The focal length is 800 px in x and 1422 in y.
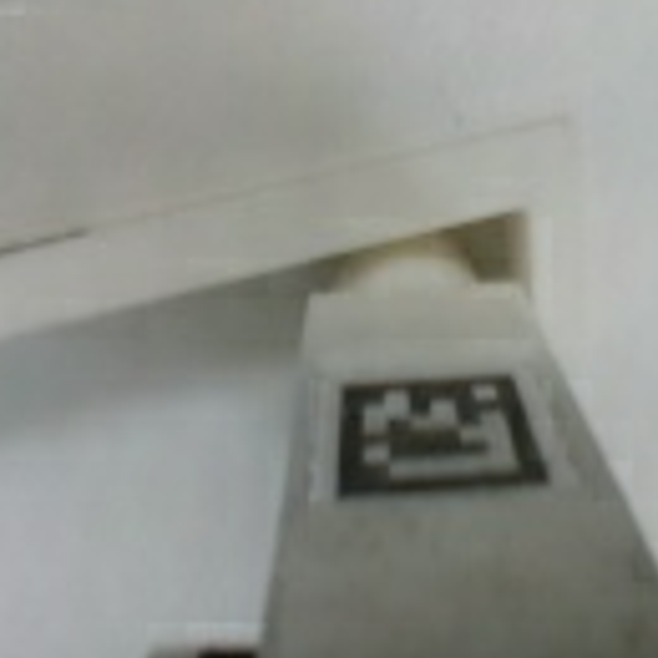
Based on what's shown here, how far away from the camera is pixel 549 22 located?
0.360 ft

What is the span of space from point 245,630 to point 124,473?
0.092ft

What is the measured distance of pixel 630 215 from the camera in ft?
0.371

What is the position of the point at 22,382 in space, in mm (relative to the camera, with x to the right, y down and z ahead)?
(-55, 5, 151)

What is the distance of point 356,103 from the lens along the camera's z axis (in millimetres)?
114

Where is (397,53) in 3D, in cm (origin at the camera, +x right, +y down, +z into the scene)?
(1.0, -2.2, 11.2)

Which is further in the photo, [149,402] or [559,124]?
[149,402]

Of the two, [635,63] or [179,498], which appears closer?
[635,63]

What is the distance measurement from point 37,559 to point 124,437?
2.1 cm

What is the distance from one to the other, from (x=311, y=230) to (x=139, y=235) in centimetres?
2.5

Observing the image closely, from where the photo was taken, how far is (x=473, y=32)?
111 millimetres

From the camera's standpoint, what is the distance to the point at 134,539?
0.505 feet

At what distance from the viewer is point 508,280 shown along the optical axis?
122 millimetres

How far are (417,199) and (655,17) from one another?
36mm

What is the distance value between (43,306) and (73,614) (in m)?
0.049

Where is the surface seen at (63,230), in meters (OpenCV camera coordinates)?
(-0.038, -0.008, 0.120)

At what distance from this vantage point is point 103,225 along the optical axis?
11.9 cm

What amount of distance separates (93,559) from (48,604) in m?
0.010

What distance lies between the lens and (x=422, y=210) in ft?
0.378

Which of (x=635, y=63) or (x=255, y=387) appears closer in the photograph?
(x=635, y=63)

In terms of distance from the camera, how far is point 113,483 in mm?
153
